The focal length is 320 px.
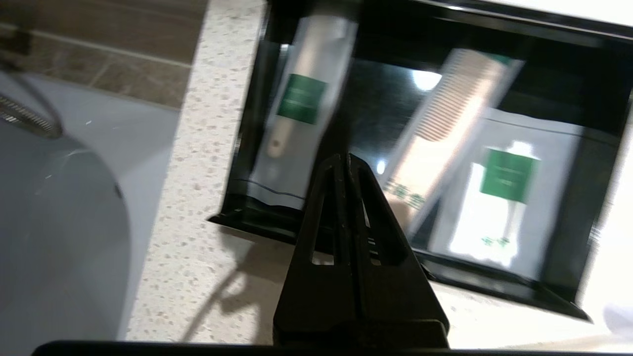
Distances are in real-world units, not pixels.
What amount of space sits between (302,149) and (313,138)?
10 mm

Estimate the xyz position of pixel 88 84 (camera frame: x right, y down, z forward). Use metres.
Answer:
(-0.359, -0.153, 0.504)

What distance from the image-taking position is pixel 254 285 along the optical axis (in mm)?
235

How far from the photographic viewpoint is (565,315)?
6.65 inches

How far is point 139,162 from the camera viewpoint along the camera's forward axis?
1.649 feet

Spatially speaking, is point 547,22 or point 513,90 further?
point 513,90

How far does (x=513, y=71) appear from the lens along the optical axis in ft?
0.642

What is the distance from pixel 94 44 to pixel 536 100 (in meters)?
0.591

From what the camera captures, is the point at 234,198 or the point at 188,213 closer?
the point at 234,198

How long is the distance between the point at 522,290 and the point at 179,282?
0.752 ft

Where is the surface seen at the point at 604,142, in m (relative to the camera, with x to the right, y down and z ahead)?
(0.161, -0.022, 0.179)

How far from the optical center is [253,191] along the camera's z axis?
0.720 ft

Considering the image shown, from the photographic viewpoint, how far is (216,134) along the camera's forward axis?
238mm

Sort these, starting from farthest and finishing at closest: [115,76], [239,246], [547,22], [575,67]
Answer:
[115,76] > [239,246] > [575,67] > [547,22]

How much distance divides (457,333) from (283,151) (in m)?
0.170

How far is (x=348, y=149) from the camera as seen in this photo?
8.54 inches

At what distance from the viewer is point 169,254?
0.795 ft

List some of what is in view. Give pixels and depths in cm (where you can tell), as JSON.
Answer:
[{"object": "clear wrapper", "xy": [445, 134]}, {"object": "green label", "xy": [509, 197], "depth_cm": 19.8}]
